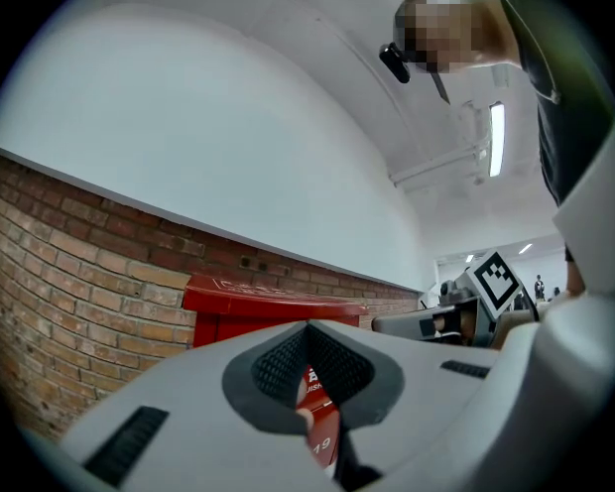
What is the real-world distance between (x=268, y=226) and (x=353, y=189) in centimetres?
71.0

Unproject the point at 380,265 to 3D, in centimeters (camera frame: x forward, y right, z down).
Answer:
(104.9, 54.5, 14.5)

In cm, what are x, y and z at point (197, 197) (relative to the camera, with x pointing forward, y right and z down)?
(35.2, -30.5, -13.4)

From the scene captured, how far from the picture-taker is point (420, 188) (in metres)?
2.254

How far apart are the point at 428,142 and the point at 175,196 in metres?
2.811

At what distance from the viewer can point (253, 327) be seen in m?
0.169

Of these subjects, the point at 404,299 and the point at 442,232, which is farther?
the point at 442,232

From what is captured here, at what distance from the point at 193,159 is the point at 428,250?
3.769 m

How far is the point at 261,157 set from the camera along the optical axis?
1.672ft

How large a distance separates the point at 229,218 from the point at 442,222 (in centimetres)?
394.8

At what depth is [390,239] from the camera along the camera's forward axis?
4.265 feet

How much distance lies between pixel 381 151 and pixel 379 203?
111.0 centimetres

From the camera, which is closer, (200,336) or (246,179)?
(200,336)

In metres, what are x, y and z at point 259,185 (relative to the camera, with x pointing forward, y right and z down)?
(0.490, -0.168, -0.210)

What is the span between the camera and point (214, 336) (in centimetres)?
13.9

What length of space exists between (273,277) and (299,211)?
29.4 cm

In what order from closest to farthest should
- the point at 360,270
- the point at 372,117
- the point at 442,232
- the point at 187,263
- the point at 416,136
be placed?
the point at 187,263 < the point at 360,270 < the point at 372,117 < the point at 416,136 < the point at 442,232

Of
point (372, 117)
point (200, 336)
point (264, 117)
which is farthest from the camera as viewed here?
point (372, 117)

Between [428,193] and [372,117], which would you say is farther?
[428,193]

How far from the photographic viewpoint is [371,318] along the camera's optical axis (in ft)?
3.677

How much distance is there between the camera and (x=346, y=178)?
0.916 metres

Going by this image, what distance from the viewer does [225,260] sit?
50.4 centimetres

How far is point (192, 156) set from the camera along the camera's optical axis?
13.62 inches
